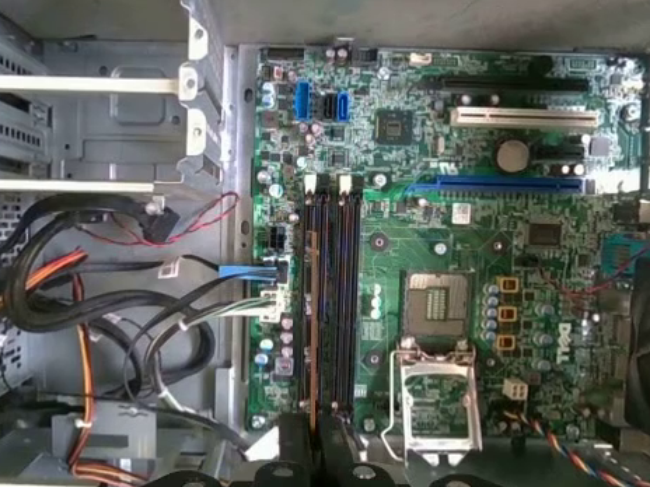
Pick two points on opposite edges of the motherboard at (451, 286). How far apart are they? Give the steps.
Physical size ≈ 24.4 cm
Edges: (445, 451), (460, 52)
Size in the image = √((460 − 445)² + (451 − 52)²) = 399 px
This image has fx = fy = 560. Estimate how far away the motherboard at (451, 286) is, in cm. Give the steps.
Depth = focal length × physical size ÷ size in the image = 560 × 24.4 ÷ 399 = 34.2 cm
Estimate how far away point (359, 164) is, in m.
0.343
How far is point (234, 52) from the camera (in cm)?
34.9
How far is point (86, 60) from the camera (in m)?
0.351
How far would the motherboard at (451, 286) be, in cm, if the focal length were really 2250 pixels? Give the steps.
Depth = focal length × physical size ÷ size in the image = 2250 × 24.4 ÷ 399 = 137.6 cm
